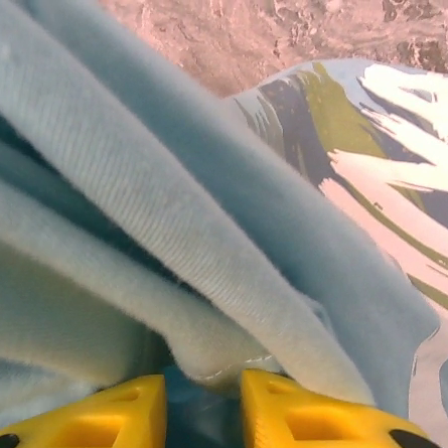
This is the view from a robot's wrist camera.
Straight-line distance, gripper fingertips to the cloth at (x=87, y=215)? 51 mm.
